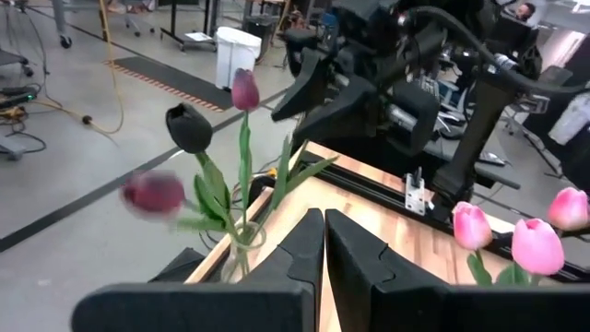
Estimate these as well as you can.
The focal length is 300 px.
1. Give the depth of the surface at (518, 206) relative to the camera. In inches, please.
The camera sees the surface at (518, 206) at a depth of 111.8 inches.
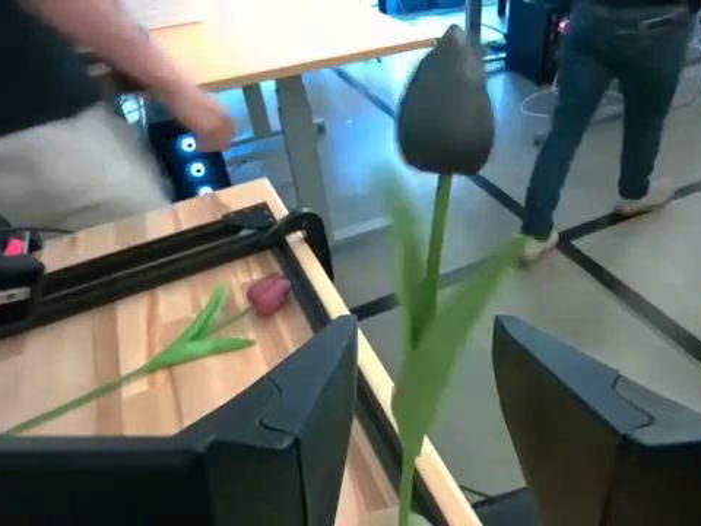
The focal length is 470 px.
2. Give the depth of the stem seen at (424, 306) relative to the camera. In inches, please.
The camera sees the stem seen at (424, 306) at a depth of 6.9 inches.
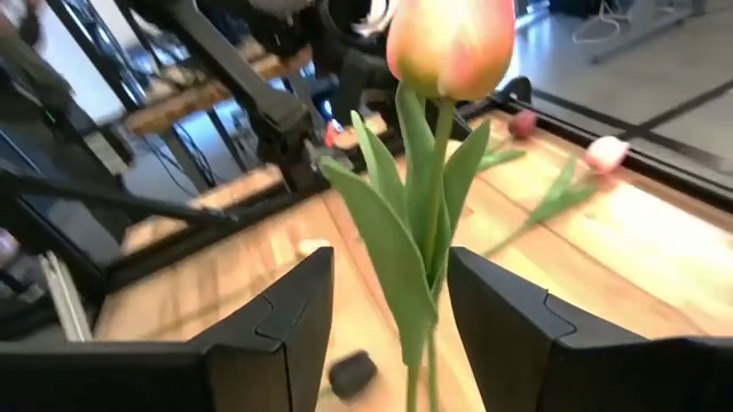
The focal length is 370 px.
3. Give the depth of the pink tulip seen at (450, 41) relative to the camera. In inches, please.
The camera sees the pink tulip seen at (450, 41) at a depth of 5.0 inches.
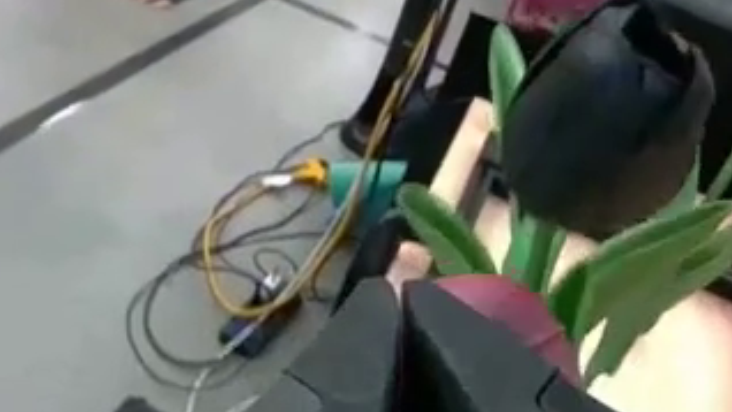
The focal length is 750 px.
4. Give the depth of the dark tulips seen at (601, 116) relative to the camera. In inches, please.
The camera sees the dark tulips seen at (601, 116) at a depth of 4.3 inches.
